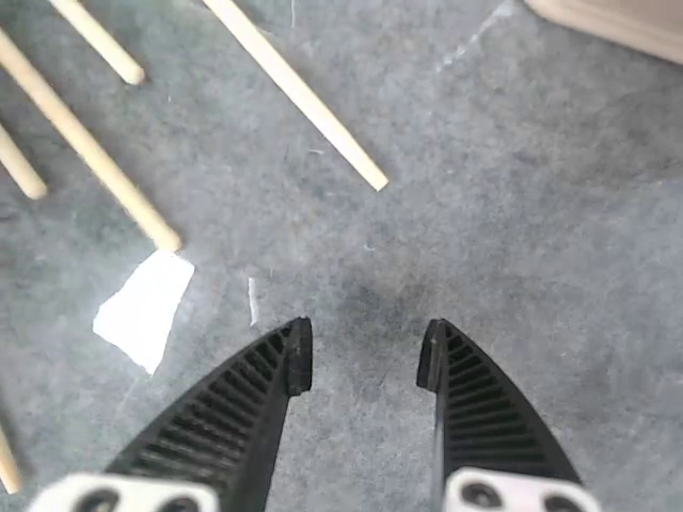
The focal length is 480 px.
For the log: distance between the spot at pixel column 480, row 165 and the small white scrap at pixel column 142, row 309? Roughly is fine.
109 mm
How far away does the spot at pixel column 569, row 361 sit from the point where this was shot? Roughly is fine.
144 mm
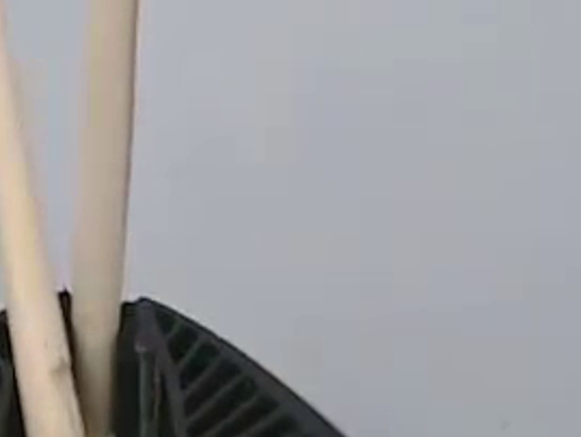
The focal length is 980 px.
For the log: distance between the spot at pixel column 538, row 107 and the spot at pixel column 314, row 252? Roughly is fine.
94 mm
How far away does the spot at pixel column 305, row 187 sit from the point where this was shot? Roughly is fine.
366 mm
